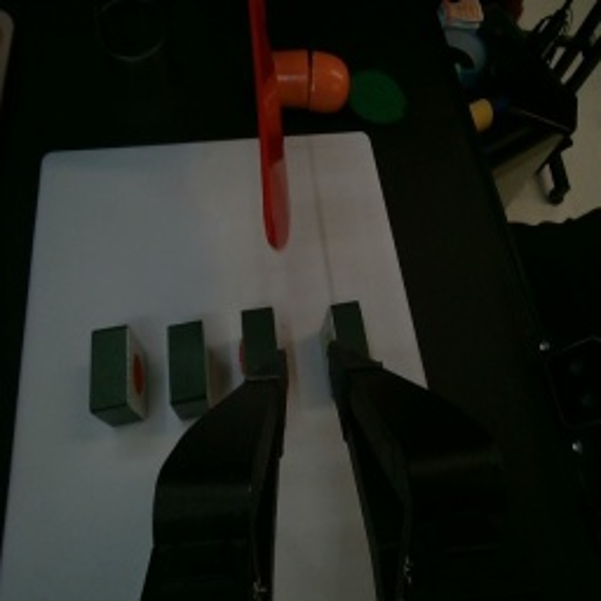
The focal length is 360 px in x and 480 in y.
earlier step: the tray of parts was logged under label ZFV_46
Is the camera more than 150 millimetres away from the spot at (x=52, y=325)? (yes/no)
yes
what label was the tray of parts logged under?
ZFV_46
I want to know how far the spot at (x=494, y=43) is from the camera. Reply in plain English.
460 millimetres, roughly.
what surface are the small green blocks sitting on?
they're on a flat white board that lies on a dark tabletop.
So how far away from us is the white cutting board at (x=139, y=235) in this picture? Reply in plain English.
Looks like 239 millimetres.
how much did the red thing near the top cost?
can't tell from a photo
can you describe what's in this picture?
a black two-fingered gripper reaches over a white board with a row of four green-topped blocks, with a red flat object and an orange rounded one further back on a dark table.
